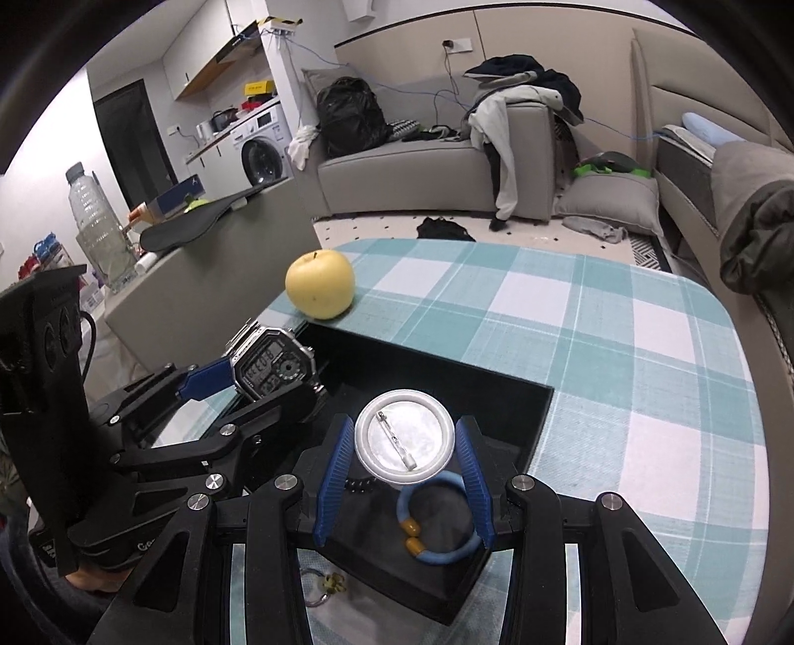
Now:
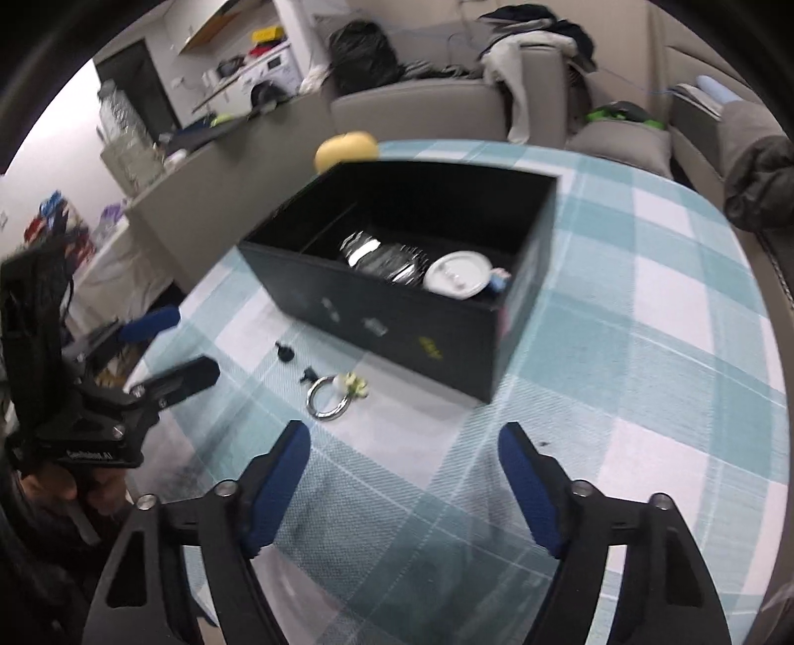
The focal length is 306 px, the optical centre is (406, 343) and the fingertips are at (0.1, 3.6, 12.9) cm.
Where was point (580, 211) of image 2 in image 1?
[575, 351]
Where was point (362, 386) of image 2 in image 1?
[340, 583]
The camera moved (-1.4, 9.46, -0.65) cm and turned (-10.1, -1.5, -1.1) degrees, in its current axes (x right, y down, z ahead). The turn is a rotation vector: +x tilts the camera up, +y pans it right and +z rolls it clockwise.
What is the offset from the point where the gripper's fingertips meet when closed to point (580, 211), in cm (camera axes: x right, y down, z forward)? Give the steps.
In image 1: (575, 351)
Lens distortion: too large to triangulate
Estimated depth: about 23.4 cm
Right of the camera: about 16.4 cm
Down from the camera: about -12.5 cm
Offset = (right, down, depth) - fingertips = (16.4, -12.5, 23.4) - (0.1, 3.6, 12.9) = (16.3, -16.1, 10.5) cm
Would closing now pinch that exact spot? no
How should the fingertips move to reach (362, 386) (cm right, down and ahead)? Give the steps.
In image 1: (340, 583)
Lens distortion: too large to triangulate
Estimated depth: about 17.3 cm
Right of the camera = (x - centre x) * depth / focal length = (362 - 406) * 17.3 / 306 = -2.5 cm
Down from the camera = (y - centre y) * depth / focal length = (386 - 343) * 17.3 / 306 = 2.4 cm
Offset = (right, down, depth) - fingertips = (-2.5, 2.4, 17.3) - (0.1, 3.6, 12.9) = (-2.6, -1.2, 4.4) cm
Would closing now pinch that exact spot? no
